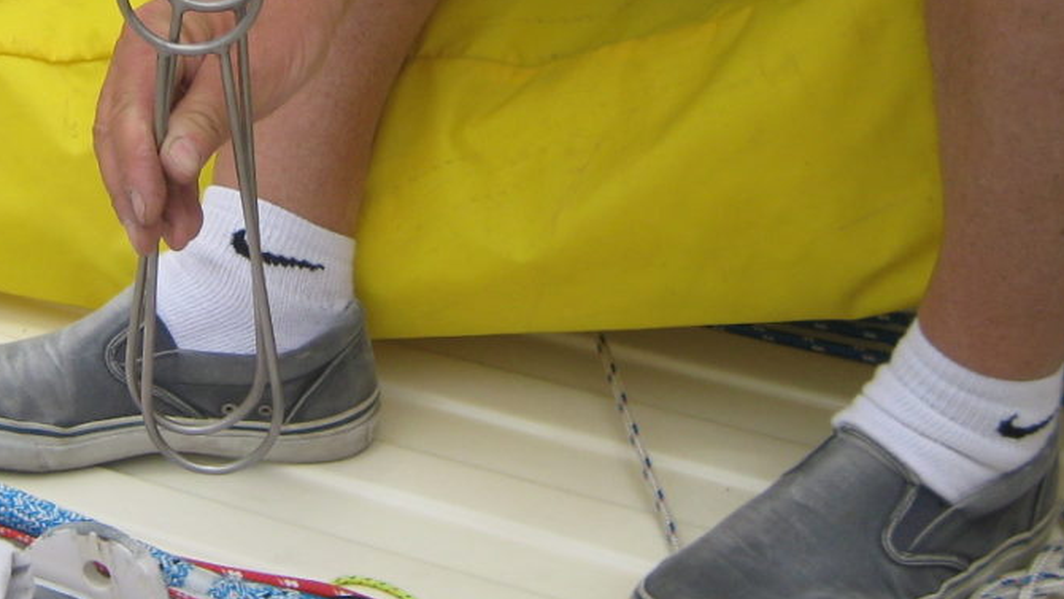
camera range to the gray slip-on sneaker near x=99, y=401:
141 centimetres
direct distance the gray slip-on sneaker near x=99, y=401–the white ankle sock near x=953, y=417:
47 centimetres
